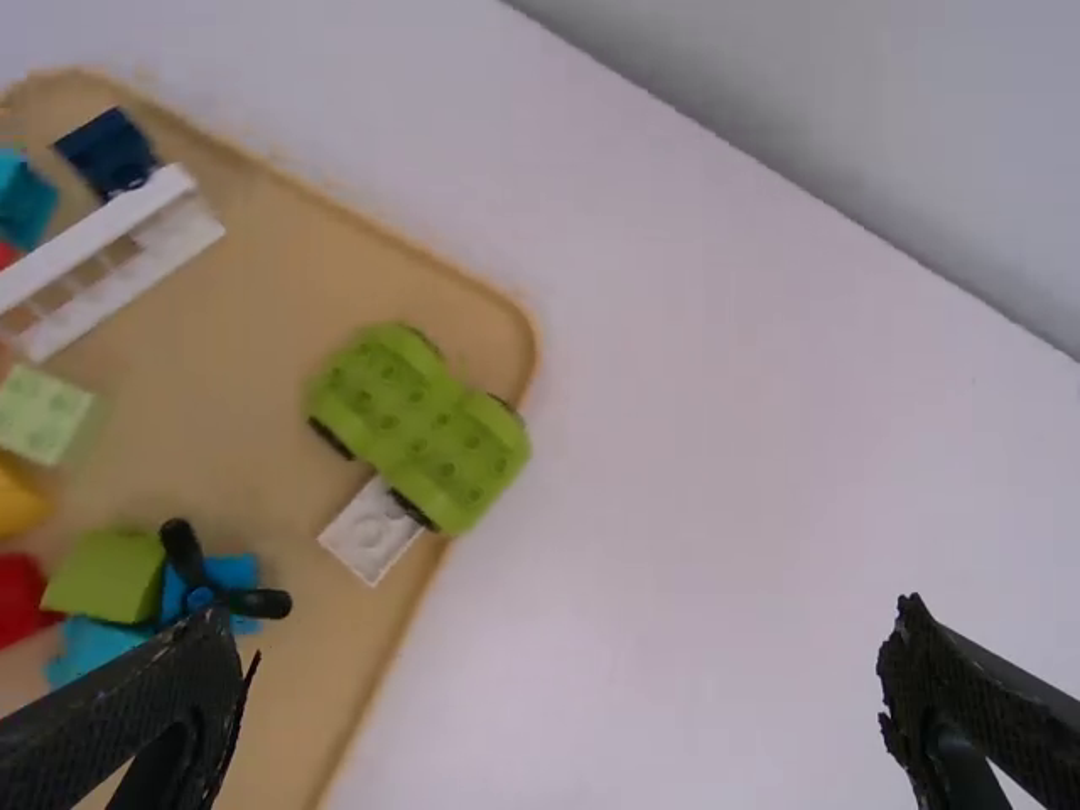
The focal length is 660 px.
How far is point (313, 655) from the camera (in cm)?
28.7
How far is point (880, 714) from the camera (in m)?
0.332
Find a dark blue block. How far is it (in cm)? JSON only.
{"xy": [110, 152], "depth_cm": 27.3}
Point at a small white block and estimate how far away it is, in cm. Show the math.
Pixel: (370, 530)
Edges: (344, 506), (399, 556)
Size in the image = √((399 − 344)² + (556 − 506)²) = 74 px
Actual size ≈ 3.3 cm
Depth = focal length × actual size / size in the image = 660 × 3.3 / 74 = 29.4 cm
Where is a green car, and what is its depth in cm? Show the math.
Pixel: (419, 426)
Edges: (336, 352), (500, 493)
Size in the image = √((500 − 336)² + (493 − 352)²) = 216 px
Actual size ≈ 9.8 cm
Depth = focal length × actual size / size in the image = 660 × 9.8 / 216 = 29.9 cm
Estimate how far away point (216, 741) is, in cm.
8.8
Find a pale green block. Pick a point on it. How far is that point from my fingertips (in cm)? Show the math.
Where the fingertips would meet: pixel (557, 650), depth ≈ 9.5 cm
Pale green block: pixel (43, 415), depth ≈ 25.9 cm
Ahead = object depth − fingertip depth = 25.9 − 9.5 = 16.4 cm
Right of the fingertips ≈ -20.4 cm
Down from the fingertips ≈ -3.3 cm
Straight-line distance = √(ahead² + right² + down²) = √(16.4² + (-20.4)² + (-3.3)²) = 26.4 cm
